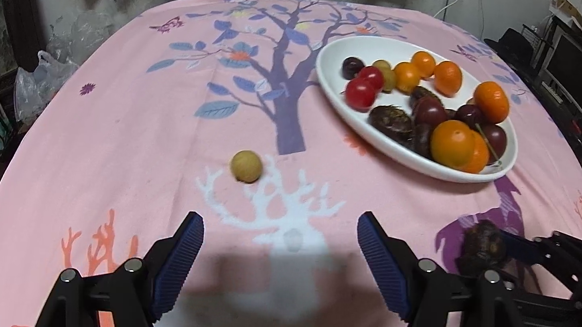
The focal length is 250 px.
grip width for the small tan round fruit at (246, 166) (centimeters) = 2.4
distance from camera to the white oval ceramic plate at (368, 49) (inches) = 12.0
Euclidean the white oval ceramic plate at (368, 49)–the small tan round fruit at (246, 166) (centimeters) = 25.0
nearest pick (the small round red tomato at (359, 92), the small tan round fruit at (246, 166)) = small tan round fruit
